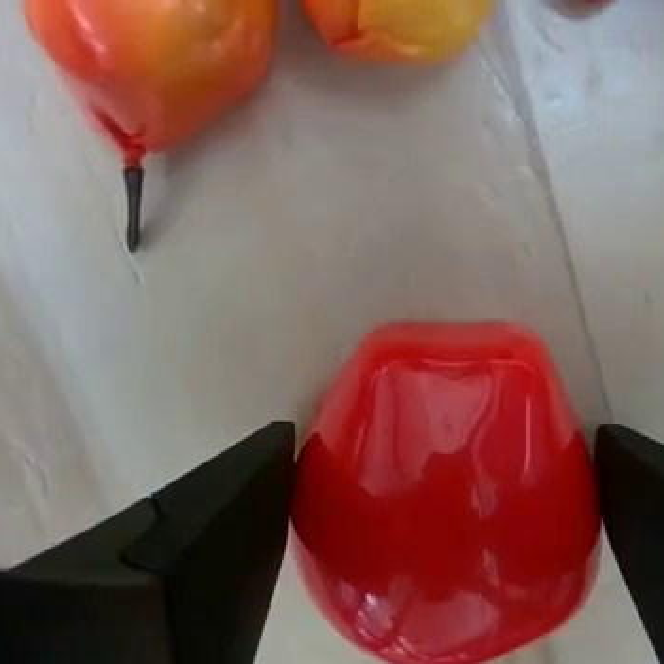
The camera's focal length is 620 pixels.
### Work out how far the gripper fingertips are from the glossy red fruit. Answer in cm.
1.9 centimetres

